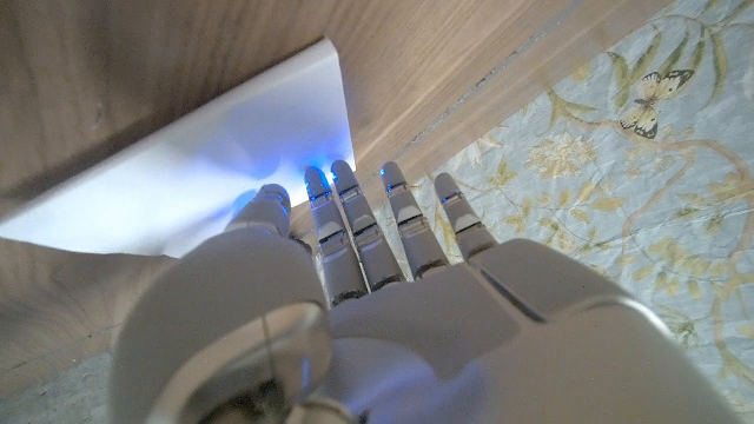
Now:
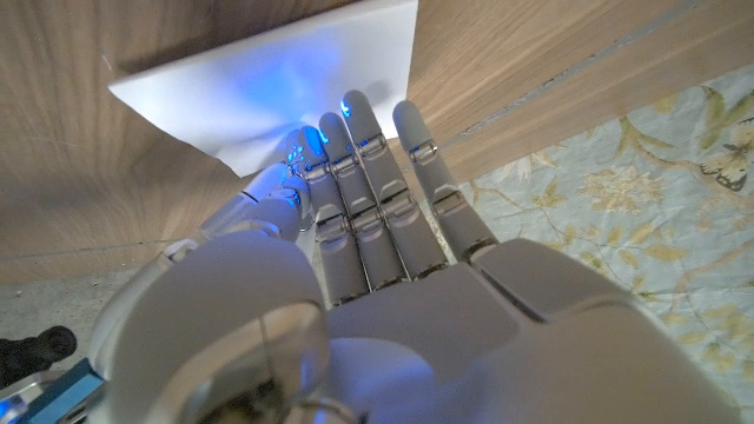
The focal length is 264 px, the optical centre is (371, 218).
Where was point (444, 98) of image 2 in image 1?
[387, 120]
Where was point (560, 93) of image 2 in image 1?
[492, 87]
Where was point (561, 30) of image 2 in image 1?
[482, 40]
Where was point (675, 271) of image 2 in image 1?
[619, 218]
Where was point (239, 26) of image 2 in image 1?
[143, 121]
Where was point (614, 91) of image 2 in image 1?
[538, 73]
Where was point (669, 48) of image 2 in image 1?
[577, 31]
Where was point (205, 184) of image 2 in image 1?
[150, 263]
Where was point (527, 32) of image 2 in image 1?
[452, 49]
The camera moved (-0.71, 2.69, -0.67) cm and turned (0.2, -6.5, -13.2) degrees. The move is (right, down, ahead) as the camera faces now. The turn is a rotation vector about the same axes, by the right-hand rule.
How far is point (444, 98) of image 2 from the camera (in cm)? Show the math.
In image 1: (387, 120)
Lens distortion: small, but non-square pixels can throw off triangulation
Estimated depth: about 22.2 cm
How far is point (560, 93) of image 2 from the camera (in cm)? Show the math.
In image 1: (492, 87)
Lens distortion: small, but non-square pixels can throw off triangulation
Estimated depth: about 27.1 cm
